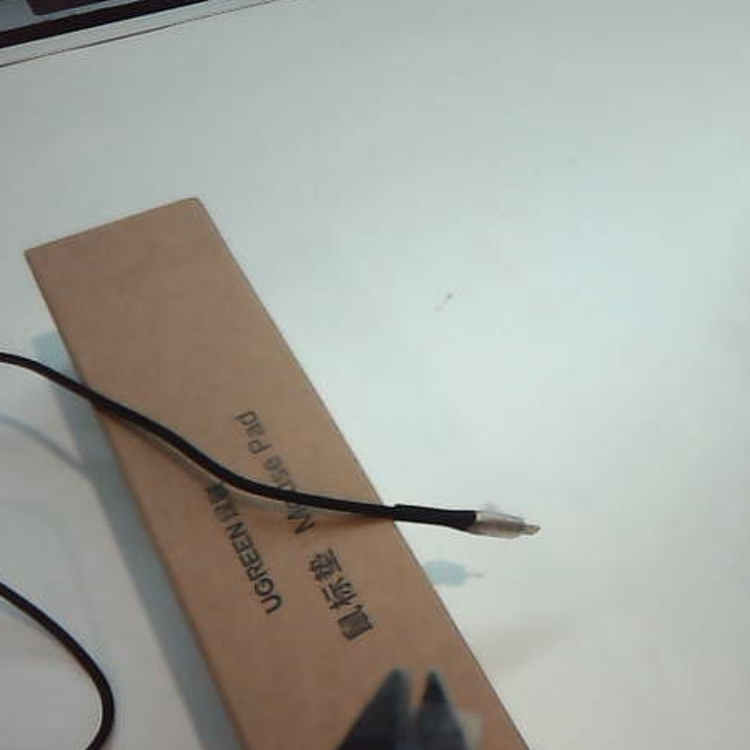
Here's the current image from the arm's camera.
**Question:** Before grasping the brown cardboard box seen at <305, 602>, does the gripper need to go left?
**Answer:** yes

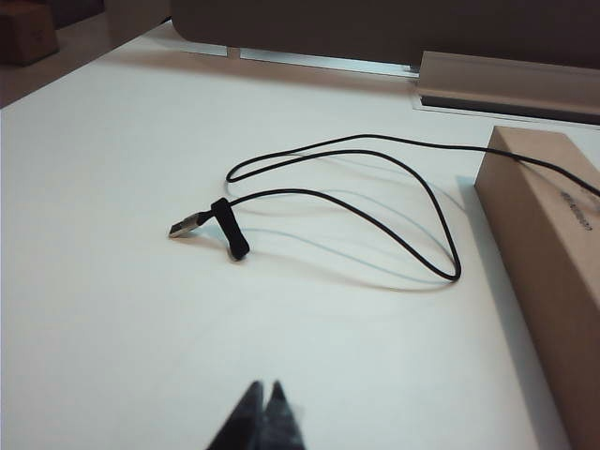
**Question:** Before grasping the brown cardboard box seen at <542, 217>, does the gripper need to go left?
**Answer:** no

